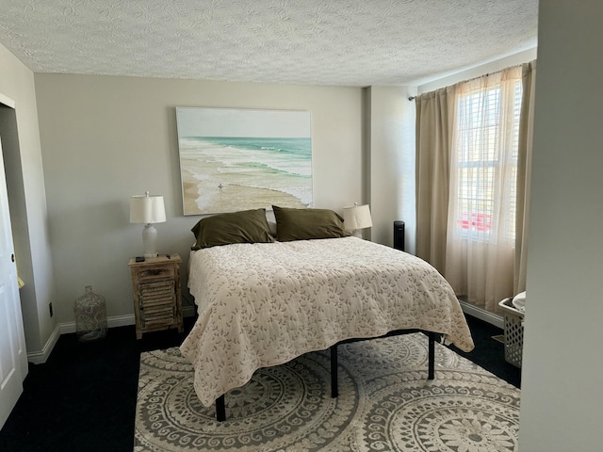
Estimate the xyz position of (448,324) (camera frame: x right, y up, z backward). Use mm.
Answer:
(988, -664, -2641)

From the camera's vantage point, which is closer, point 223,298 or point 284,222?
point 223,298

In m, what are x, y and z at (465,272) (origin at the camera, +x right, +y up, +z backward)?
(1.69, -0.48, -4.01)

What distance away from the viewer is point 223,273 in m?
2.57

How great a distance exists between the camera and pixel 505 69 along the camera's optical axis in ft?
10.9

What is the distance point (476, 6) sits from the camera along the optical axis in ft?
7.52

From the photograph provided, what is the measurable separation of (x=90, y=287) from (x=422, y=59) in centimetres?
365

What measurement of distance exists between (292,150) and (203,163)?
96 centimetres

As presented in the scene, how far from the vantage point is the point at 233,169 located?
4066 millimetres

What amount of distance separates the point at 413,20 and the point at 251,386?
2.65 metres

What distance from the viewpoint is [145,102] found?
379 cm

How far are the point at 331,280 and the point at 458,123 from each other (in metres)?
2.36

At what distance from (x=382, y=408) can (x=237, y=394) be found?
95cm

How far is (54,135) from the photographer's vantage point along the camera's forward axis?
3.57 metres

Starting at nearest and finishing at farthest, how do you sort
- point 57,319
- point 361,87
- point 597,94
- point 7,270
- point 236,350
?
point 597,94 → point 236,350 → point 7,270 → point 57,319 → point 361,87

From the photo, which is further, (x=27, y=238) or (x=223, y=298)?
(x=27, y=238)

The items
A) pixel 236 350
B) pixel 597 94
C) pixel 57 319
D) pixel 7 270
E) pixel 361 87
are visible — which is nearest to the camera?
pixel 597 94

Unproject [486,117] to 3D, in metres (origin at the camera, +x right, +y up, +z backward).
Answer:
(1.68, 0.99, -3.56)

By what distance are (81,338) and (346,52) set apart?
340 cm

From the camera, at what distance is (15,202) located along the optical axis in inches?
118

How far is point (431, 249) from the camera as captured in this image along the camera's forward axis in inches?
167

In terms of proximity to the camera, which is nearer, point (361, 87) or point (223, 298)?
point (223, 298)

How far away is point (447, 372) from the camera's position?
9.31ft
